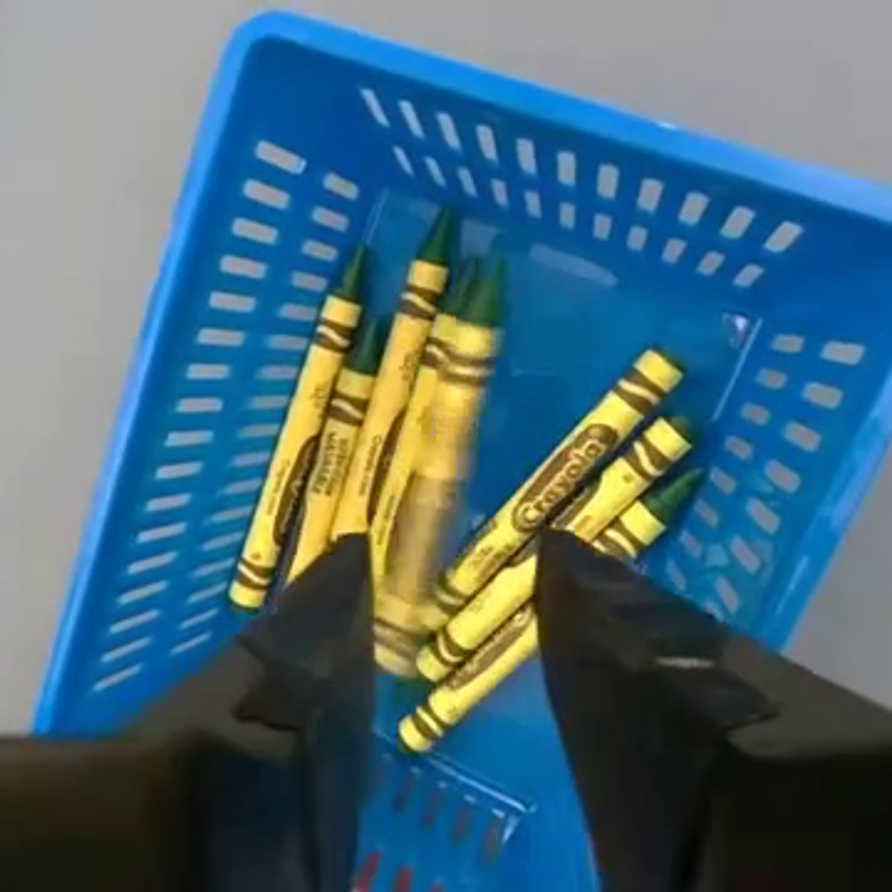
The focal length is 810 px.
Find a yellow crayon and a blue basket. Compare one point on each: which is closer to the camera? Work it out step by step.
Yellow crayon: at (340, 308), depth ≈ 17.8 cm
Blue basket: at (704, 249), depth ≈ 14.0 cm
Comparison: 14.0 < 17.8
Answer: blue basket
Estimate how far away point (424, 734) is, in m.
0.186
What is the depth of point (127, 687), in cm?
17.7
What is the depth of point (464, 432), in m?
0.172
